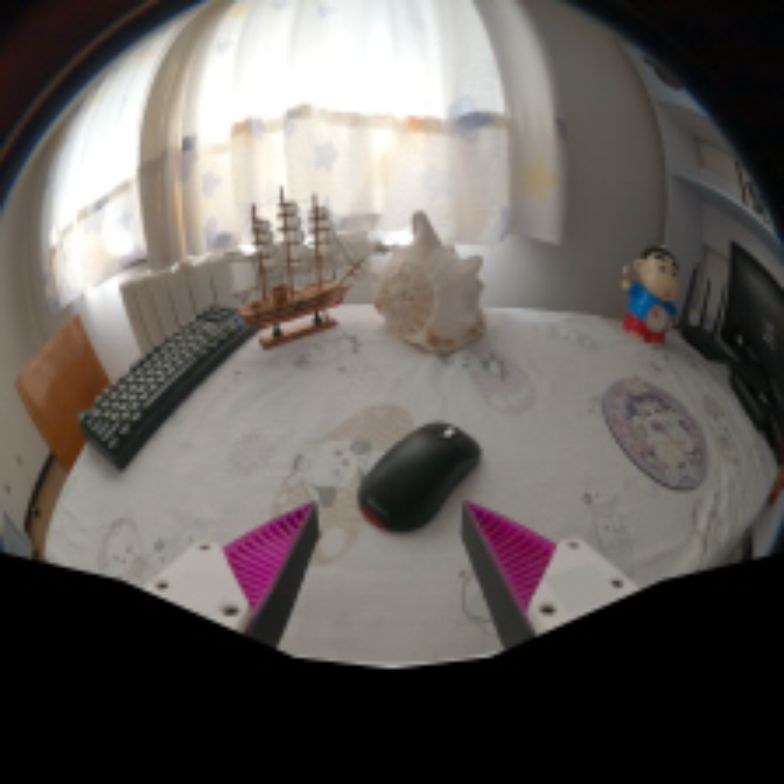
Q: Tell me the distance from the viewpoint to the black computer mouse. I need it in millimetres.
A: about 245 mm
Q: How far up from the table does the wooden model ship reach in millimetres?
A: about 199 mm
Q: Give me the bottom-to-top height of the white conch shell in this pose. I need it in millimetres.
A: about 157 mm
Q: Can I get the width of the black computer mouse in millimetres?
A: about 59 mm
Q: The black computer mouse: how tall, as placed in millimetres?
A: about 30 mm
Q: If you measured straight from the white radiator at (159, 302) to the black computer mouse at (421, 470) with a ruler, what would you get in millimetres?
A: about 929 mm
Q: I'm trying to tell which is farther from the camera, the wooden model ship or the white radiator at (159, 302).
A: the white radiator
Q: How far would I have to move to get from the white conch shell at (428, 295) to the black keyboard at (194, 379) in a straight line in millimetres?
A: about 351 mm
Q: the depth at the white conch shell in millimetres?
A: about 418 mm
